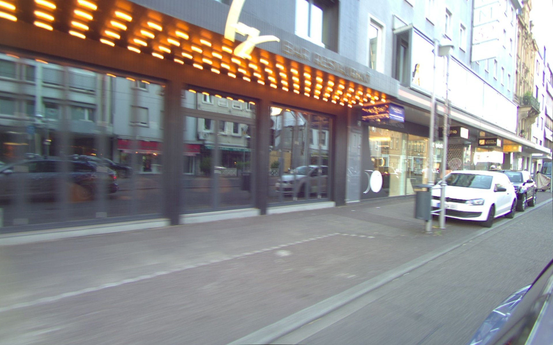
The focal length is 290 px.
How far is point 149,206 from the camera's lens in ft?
19.7

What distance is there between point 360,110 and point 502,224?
5.36 meters

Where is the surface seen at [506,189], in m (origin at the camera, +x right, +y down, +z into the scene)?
(6.40, 0.53, 7.81)

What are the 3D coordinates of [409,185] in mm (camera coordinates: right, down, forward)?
(7238, 842, 15123)

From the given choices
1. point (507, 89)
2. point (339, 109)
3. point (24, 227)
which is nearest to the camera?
point (24, 227)

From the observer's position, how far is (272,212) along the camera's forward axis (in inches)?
313

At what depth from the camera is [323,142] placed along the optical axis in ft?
32.5

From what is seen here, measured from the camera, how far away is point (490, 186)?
787 centimetres

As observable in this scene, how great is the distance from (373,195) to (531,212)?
17.8ft

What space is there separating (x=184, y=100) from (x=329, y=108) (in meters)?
4.95

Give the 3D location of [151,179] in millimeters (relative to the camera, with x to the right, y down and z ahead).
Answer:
(-2911, 248, 6842)

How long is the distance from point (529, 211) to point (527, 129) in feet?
88.9

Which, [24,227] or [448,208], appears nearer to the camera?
[24,227]

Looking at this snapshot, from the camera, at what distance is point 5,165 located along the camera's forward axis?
4.69 metres

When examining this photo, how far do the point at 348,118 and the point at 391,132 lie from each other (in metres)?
4.66

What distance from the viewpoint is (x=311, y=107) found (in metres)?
8.82

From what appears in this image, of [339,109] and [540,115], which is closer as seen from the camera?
[339,109]

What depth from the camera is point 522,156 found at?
95.2ft

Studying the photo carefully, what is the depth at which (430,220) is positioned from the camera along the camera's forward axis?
25.4ft

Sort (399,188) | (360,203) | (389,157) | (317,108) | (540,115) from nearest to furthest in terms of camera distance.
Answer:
(317,108) < (360,203) < (389,157) < (399,188) < (540,115)

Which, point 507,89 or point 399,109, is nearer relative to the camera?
point 399,109

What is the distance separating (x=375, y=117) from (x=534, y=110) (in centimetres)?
3137

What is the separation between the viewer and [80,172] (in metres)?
10.2
